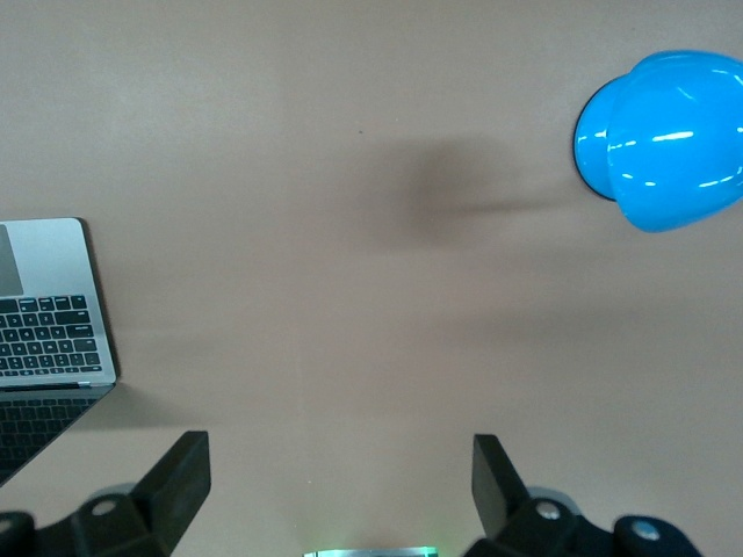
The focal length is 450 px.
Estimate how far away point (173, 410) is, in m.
0.584
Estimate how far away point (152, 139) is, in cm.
49.7
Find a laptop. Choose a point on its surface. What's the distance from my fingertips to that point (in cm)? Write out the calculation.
Where the fingertips would meet: at (344, 443), depth ≈ 16.4 cm
Laptop: at (58, 368), depth ≈ 55.9 cm
Forward = object depth − fingertip depth = 55.9 − 16.4 = 39.5 cm
Right of the fingertips ≈ -38.6 cm
Down from the fingertips ≈ 5.1 cm
Straight-line distance = √(forward² + right² + down²) = √(39.5² + (-38.6)² + 5.1²) = 55.5 cm
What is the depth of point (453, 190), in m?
0.519
